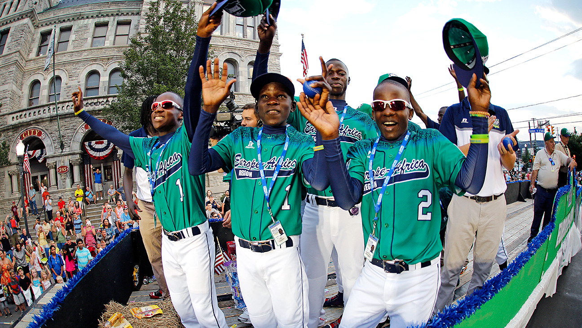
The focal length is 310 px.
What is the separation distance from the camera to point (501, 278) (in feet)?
7.11

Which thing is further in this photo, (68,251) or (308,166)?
(68,251)

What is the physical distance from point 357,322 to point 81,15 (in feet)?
93.0

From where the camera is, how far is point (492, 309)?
2072 millimetres

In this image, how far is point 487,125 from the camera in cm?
165

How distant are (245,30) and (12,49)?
55.7ft

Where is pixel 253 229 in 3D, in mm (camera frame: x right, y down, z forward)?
(-254, 446, 2135)

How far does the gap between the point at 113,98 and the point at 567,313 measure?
22.7 meters

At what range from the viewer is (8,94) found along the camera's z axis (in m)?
21.8

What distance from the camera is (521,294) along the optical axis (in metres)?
2.78

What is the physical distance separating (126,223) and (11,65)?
63.8 feet

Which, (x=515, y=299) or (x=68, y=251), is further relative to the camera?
(x=68, y=251)

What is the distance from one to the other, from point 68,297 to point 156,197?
120 centimetres

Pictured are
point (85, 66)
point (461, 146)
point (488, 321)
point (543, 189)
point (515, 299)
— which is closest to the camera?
point (488, 321)

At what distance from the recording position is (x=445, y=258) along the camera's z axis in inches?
129

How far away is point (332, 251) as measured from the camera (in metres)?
2.96

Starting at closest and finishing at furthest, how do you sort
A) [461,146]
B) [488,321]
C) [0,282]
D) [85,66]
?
1. [488,321]
2. [461,146]
3. [0,282]
4. [85,66]

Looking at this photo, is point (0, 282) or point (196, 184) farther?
point (0, 282)

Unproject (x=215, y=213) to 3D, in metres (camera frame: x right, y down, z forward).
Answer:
(-2.14, 1.39, 8.80)

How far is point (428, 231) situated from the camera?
1892 mm

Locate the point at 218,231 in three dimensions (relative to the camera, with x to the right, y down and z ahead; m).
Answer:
(-1.36, 1.24, 5.79)

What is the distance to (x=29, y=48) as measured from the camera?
22.9m

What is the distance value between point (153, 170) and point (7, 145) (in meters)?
26.1
